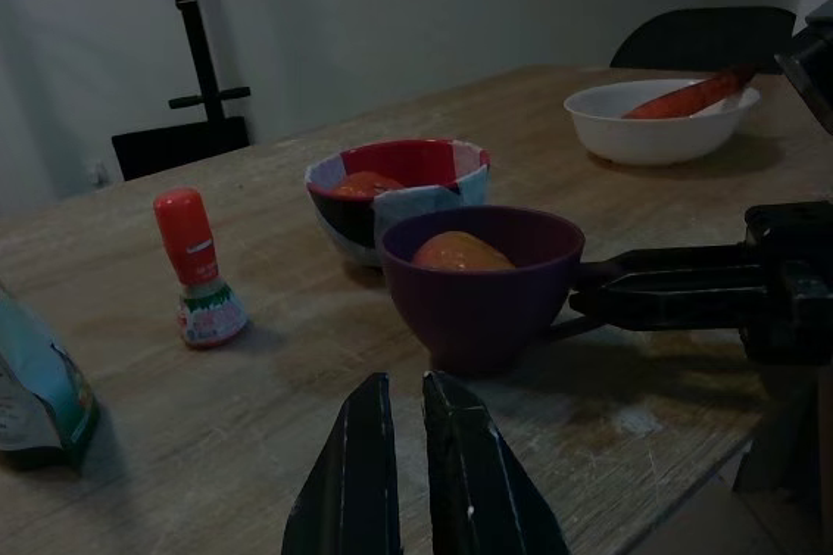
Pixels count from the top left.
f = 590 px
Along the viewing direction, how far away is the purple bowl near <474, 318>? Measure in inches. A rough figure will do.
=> Estimated at 11 inches.
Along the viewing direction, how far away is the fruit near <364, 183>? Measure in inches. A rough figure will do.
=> Estimated at 16 inches.
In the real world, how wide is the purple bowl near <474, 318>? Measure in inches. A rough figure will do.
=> It's about 3 inches across.
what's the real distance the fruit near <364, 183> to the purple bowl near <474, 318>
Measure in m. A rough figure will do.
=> I get 0.17 metres.
